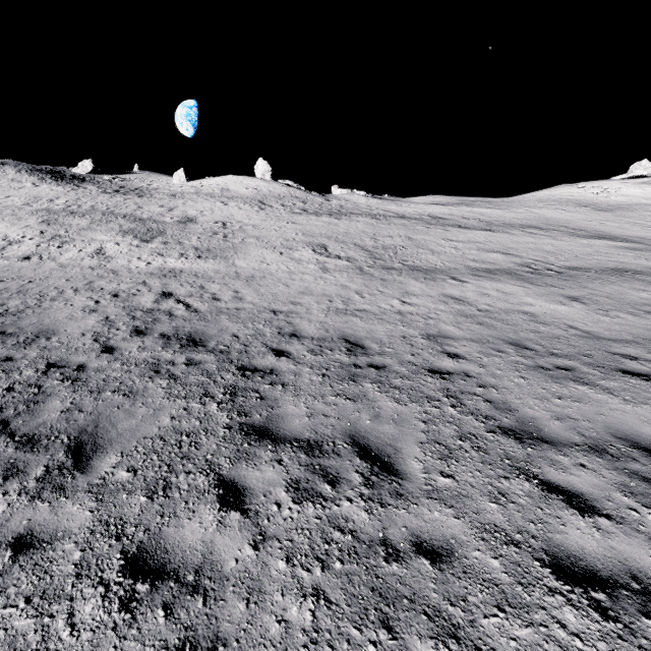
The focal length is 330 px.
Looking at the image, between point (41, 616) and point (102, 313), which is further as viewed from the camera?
point (102, 313)

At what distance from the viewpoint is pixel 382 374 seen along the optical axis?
683cm

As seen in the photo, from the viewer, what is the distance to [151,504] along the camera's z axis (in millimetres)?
3785

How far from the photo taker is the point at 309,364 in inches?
285

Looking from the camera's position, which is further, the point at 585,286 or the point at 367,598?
the point at 585,286

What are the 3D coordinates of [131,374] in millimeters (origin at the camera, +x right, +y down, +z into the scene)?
(-3979, 1013, 6684)

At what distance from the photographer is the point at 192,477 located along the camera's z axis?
4.16m

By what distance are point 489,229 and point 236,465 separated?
28859mm

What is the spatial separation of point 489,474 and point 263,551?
2958mm

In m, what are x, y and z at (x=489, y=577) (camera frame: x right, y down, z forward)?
(1.55, 2.37, 3.07)

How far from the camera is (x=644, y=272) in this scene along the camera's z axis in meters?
16.1

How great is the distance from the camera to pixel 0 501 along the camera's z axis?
3787 millimetres

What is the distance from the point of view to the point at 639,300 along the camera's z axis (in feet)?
39.0

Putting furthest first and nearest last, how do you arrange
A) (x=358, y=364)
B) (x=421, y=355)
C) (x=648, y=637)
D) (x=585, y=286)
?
(x=585, y=286), (x=421, y=355), (x=358, y=364), (x=648, y=637)

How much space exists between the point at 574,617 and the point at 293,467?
305 cm

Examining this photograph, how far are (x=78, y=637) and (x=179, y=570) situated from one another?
784mm

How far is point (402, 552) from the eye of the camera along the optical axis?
3.28m

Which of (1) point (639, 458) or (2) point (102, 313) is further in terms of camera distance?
(2) point (102, 313)

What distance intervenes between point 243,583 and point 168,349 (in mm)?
6048

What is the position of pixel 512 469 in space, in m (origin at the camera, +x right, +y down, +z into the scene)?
(2.49, 1.92, 4.35)

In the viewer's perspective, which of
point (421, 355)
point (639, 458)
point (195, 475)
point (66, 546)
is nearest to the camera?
point (66, 546)

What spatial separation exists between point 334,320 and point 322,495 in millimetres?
6492

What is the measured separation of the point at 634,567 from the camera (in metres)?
3.16
